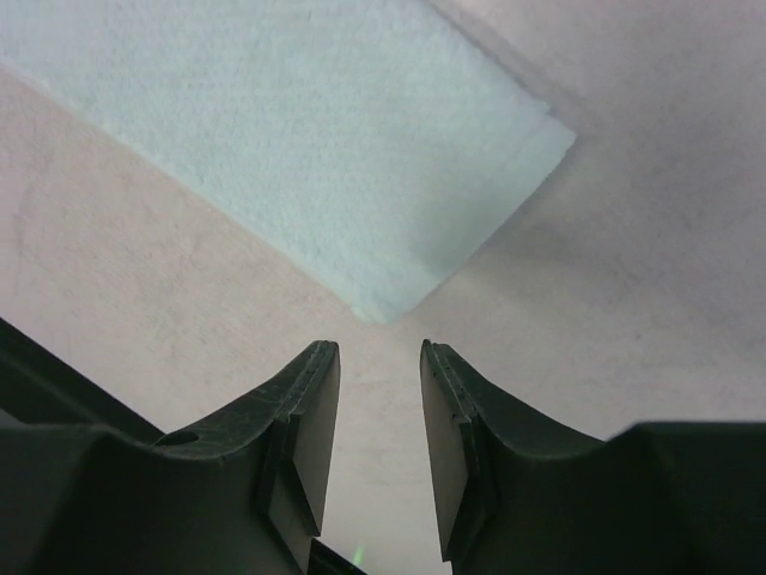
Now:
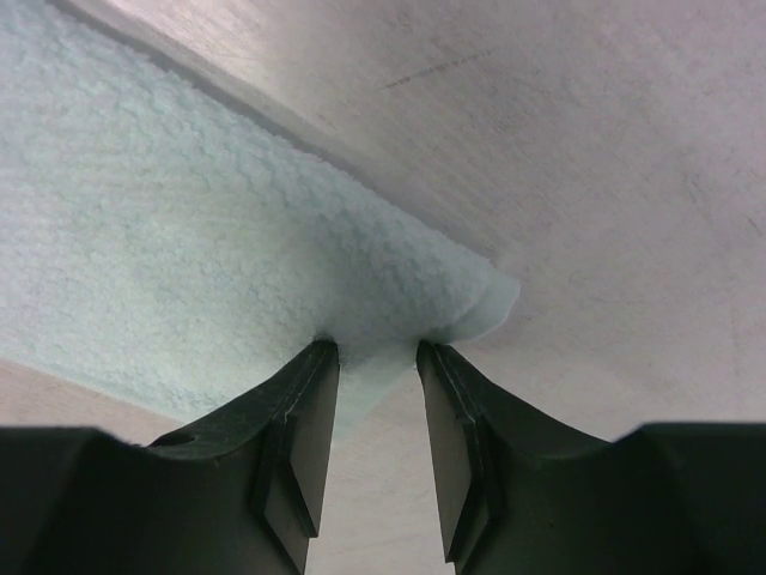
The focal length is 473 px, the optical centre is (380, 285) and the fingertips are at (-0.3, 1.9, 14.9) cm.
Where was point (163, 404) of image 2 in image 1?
[281, 244]
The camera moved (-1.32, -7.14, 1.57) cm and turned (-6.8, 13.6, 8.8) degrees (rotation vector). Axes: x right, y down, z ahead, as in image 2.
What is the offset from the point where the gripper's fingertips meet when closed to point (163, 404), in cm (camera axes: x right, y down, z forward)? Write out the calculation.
Match in image 1: (281, 244)
Lens distortion: small
With the camera's turn undone = (281, 244) rotated by (6.8, -13.6, -8.8) degrees = (142, 207)
Shift in y = 207 - 404 = -197 px
Pixels from centre = 207 - 285 = -78 px
Depth = (focal length * move down - pixels from centre * move ahead) / shift = (473 * (-7.14) - (-78) * 1.57) / (-197) = (-3377.22 - (-122.46)) / (-197) = -3254.76 / (-197) = 16.5 cm
Right of the camera = (x - centre x) * depth / focal length = (163 - 380) * 16.5 / 473 = -7.6 cm
Down from the camera = (y - centre y) * depth / focal length = (404 - 285) * 16.5 / 473 = 4.2 cm
Offset = (right, down, depth) - fingertips = (-7.6, 4.2, 16.5) - (-0.3, 1.9, 14.9) = (-7.3, 2.3, 1.6) cm
Would closing now pinch that exact spot? no
